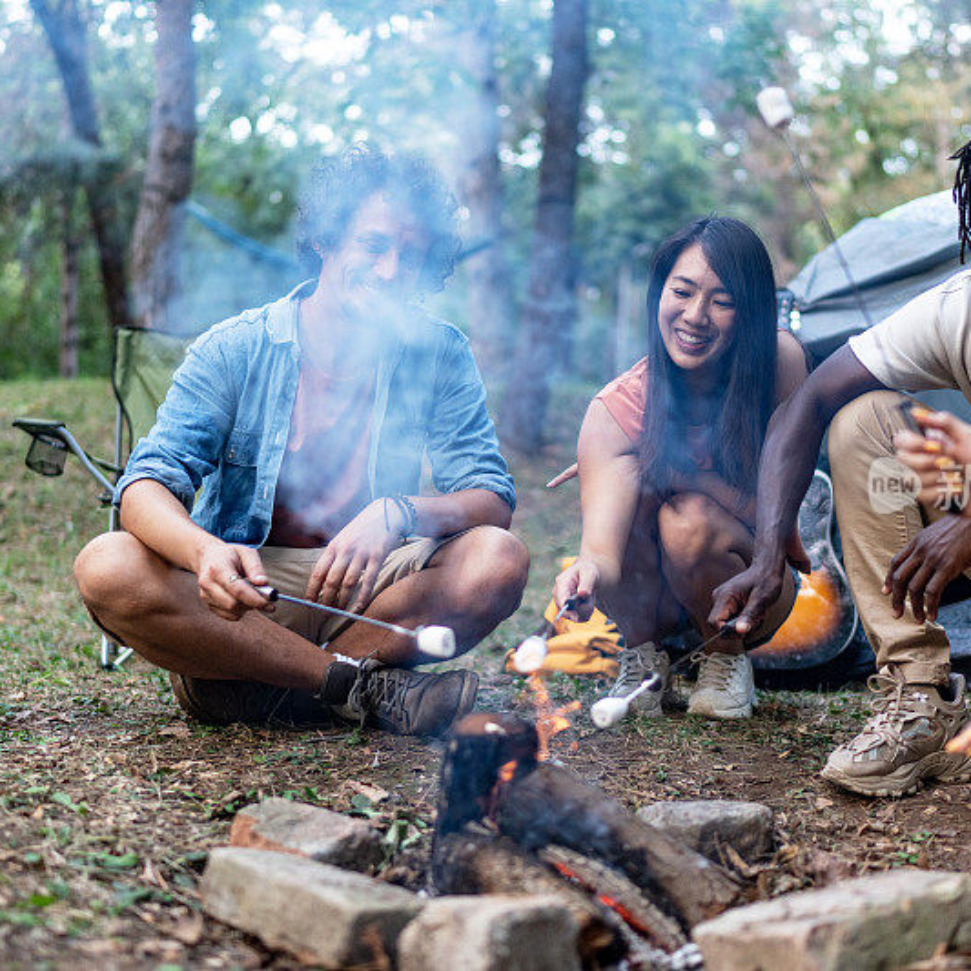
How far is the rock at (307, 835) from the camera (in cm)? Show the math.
Edge pixels: (234, 817), (384, 849)
Actual size ≈ 25.4 cm
Size in pixels = sqrt((384 - 234)^2 + (849 - 817)^2) = 153 px
Focal length ≈ 1220 px
Distance from the camera = focal length * actual size / size in pixels = 1220 * 25.4 / 153 = 202.5 cm
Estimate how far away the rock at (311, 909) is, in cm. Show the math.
Edge pixels: (200, 877), (397, 938)
Actual size ≈ 28.6 cm
Size in pixels = sqrt((397 - 200)^2 + (938 - 877)^2) = 206 px
Distance from the camera = focal length * actual size / size in pixels = 1220 * 28.6 / 206 = 169.4 cm
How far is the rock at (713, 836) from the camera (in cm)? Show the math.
Edge pixels: (637, 815), (774, 819)
Actual size ≈ 24.0 cm
Size in pixels = sqrt((774 - 637)^2 + (819 - 815)^2) = 137 px
Distance from the camera = focal length * actual size / size in pixels = 1220 * 24.0 / 137 = 213.7 cm
